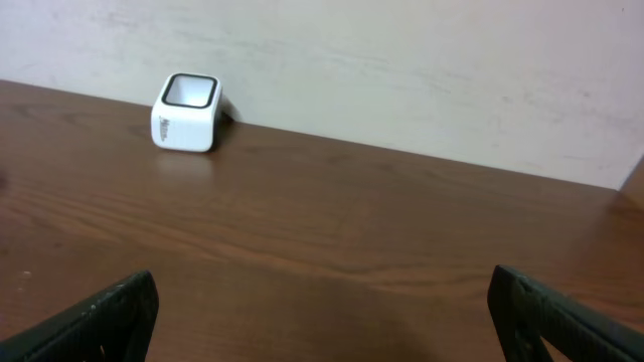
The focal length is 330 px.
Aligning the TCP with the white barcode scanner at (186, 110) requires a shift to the left.
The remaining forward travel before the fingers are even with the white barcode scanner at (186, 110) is 384 mm.
